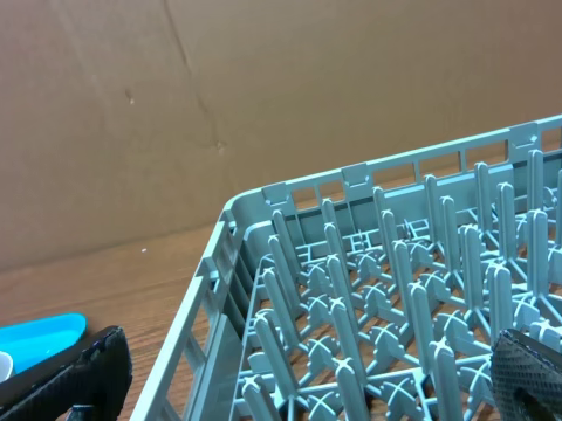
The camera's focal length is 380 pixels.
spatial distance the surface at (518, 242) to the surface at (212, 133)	17.1 inches
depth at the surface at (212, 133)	23.1 inches
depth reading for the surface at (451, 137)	22.0 inches
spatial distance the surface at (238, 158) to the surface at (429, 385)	17.0 inches
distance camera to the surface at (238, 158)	23.7 inches
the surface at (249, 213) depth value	17.9 inches
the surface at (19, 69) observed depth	22.4 inches
